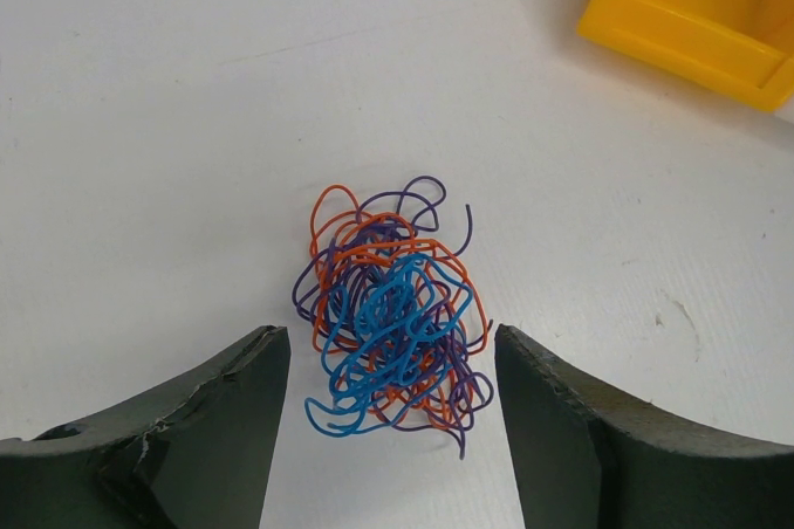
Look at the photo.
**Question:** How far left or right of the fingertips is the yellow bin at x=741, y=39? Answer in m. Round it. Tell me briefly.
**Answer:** Best guess: 0.19 metres right.

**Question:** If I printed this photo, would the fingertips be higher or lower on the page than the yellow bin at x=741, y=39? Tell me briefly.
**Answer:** In the photo, the fingertips appear lower than the yellow bin at x=741, y=39.

